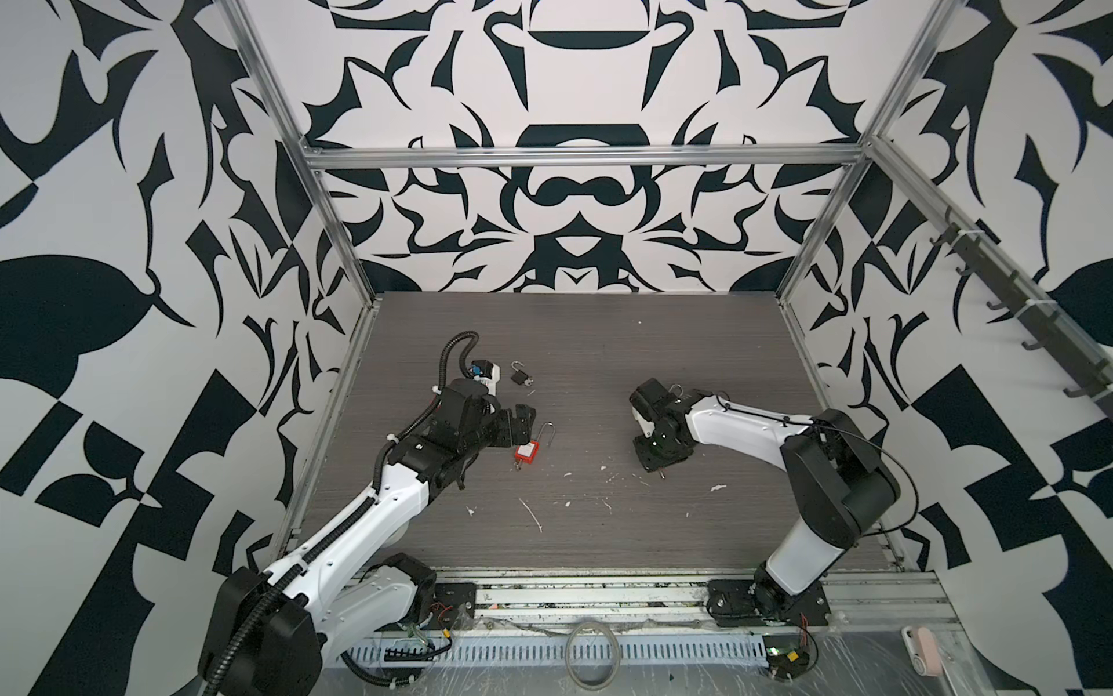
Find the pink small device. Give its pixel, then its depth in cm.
(920, 644), 68.9 cm
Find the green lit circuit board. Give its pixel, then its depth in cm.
(786, 655), 71.5 cm
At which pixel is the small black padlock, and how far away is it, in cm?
(519, 376), 106.6 cm
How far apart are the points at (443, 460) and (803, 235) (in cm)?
107.1
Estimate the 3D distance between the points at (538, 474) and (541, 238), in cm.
59.6
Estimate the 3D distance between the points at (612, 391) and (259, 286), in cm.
76.3
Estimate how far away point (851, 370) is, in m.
1.016
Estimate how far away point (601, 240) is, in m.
1.162
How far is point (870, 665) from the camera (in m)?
0.701
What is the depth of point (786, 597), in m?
0.643
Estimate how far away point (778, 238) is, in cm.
115.4
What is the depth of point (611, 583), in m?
0.785
